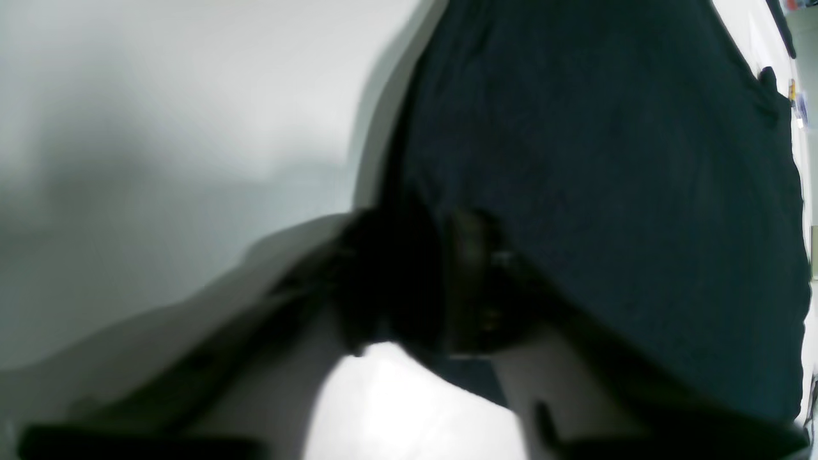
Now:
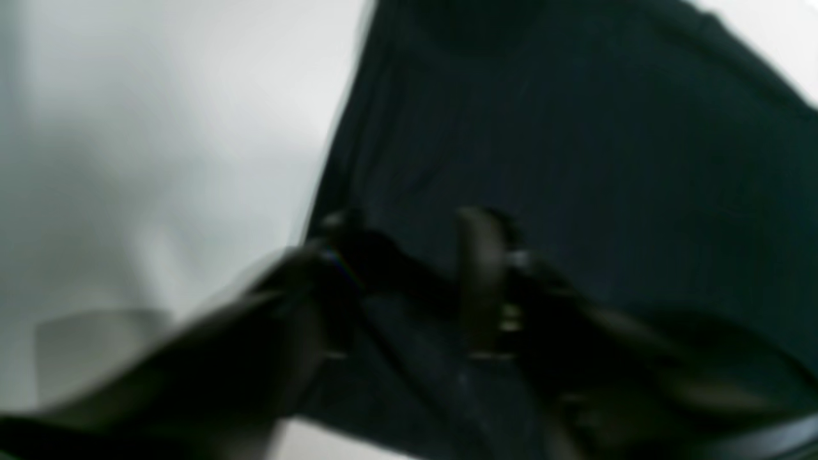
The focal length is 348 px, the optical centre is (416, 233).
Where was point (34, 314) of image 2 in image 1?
out of view
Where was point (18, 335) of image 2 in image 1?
out of view
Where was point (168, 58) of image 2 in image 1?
out of view
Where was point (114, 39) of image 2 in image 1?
out of view
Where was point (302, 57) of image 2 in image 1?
out of view
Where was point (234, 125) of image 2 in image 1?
out of view
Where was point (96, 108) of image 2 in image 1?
out of view
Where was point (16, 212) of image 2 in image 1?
out of view
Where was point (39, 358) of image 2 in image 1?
out of view
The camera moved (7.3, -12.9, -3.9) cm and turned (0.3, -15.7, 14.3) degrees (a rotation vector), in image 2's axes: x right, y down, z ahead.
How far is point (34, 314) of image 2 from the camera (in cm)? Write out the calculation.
Match in image 1: out of view, so can't triangulate
Depth by eye ≈ 13.9 cm
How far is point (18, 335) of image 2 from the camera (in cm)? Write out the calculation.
Match in image 1: out of view, so can't triangulate
Depth by eye ≈ 13.7 cm
